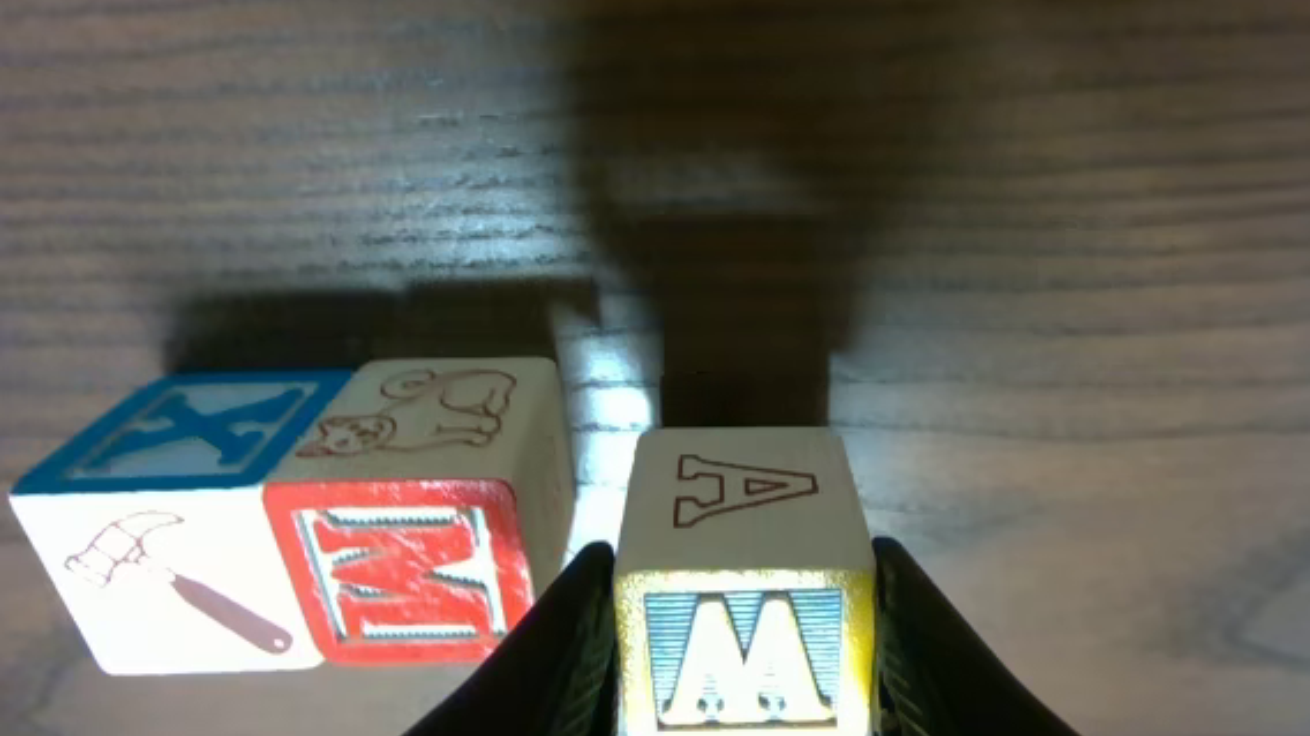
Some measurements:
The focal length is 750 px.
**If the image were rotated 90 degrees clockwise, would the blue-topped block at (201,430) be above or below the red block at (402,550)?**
above

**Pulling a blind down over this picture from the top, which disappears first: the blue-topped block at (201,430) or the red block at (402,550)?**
the blue-topped block

